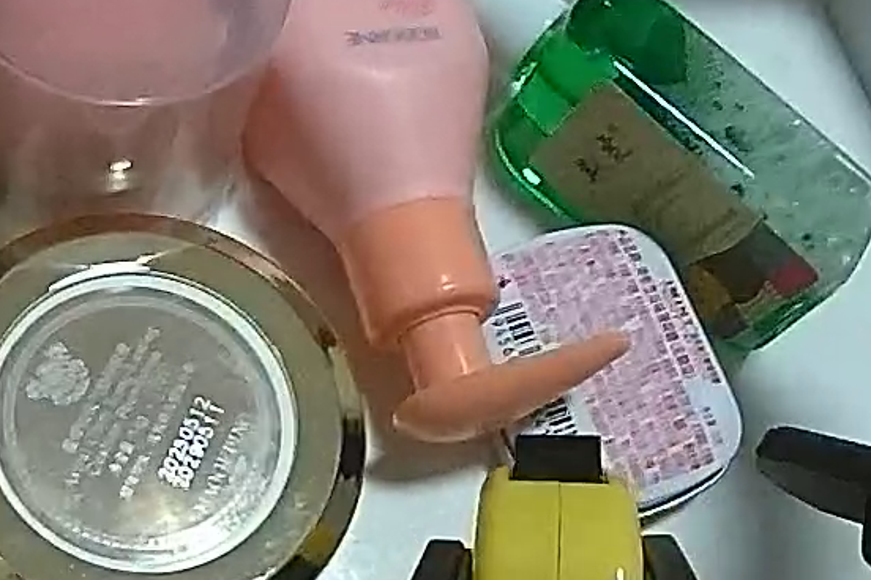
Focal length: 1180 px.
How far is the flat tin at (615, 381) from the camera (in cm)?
23.5
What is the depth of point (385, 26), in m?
0.215
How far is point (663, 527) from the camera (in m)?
0.241
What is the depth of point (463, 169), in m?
0.220
